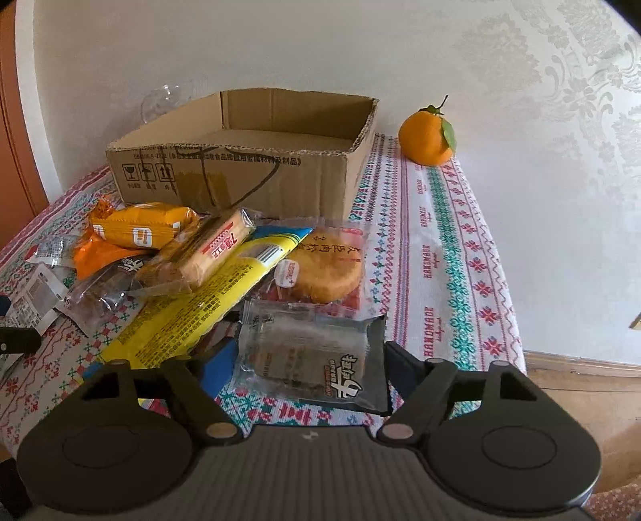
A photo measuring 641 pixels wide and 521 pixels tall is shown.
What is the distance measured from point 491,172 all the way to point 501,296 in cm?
34.7

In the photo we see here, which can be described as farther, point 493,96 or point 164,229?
point 493,96

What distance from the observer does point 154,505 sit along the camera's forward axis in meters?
0.032

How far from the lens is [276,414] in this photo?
0.138m

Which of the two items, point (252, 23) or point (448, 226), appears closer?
point (448, 226)

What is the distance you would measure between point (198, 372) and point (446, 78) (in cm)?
49.8

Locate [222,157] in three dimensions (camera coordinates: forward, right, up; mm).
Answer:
(212, -67, 91)

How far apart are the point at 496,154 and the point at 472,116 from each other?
0.081 metres

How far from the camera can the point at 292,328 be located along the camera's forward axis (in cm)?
14.2

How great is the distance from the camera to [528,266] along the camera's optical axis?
20.63 inches

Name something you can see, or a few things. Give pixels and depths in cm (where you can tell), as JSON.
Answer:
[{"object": "mandarin", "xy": [428, 136], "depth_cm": 34.6}, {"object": "cracker pack", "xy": [208, 249], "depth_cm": 17.1}, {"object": "round pastry", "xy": [324, 268], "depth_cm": 18.8}, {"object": "long yellow packet", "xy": [192, 308], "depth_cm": 14.8}, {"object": "dark clear-windowed packet", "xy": [316, 360]}, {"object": "cardboard box", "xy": [240, 176], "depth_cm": 22.2}]

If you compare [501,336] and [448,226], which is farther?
[448,226]

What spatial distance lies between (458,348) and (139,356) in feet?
0.607

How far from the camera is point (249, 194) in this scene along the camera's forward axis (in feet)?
0.765

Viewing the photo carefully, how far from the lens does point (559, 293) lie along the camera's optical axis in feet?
1.763

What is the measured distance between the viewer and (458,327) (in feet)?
0.589

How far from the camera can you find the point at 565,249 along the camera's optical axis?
466 millimetres

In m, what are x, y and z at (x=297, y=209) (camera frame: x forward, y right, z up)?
(0.232, -0.010, 0.052)
